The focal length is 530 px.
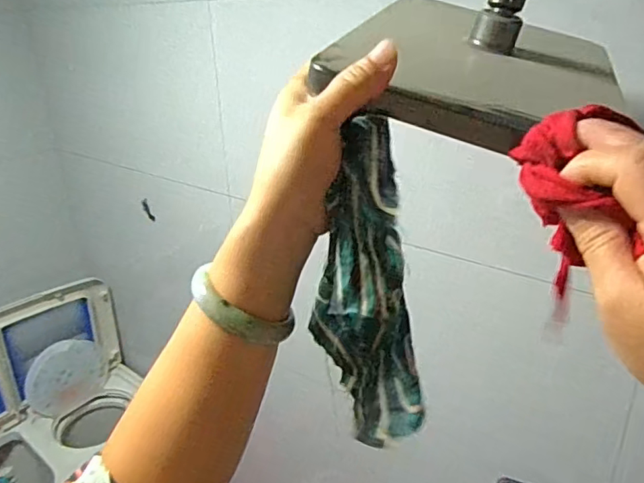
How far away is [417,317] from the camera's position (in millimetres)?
2042

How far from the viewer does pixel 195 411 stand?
0.34 metres

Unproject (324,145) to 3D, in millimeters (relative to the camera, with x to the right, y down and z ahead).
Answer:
(1, -54, 297)

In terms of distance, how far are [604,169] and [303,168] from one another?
0.486 feet

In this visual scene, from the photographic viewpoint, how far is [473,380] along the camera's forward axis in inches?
82.29

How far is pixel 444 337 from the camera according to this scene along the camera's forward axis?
2088 mm

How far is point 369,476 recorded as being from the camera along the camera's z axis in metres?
2.15

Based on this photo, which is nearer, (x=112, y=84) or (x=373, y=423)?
(x=373, y=423)

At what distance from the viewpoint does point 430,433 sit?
2.12 m

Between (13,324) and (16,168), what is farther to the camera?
(13,324)

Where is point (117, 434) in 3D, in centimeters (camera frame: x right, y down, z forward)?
(-13.6, 12.8, 34.7)

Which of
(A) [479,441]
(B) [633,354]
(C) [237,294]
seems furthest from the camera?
(A) [479,441]

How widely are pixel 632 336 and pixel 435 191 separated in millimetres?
1170

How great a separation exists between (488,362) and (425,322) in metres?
0.28

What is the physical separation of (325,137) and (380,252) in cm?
7.4

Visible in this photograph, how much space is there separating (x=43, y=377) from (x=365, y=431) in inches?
63.47

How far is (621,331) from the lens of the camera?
0.790 feet

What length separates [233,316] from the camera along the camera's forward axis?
317 mm

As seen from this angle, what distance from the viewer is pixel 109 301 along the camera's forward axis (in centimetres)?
176.2

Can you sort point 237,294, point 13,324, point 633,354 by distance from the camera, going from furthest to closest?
1. point 13,324
2. point 237,294
3. point 633,354

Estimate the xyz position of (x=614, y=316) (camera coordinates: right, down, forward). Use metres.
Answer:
(0.130, 0.033, 0.243)

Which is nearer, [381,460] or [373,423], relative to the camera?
[373,423]
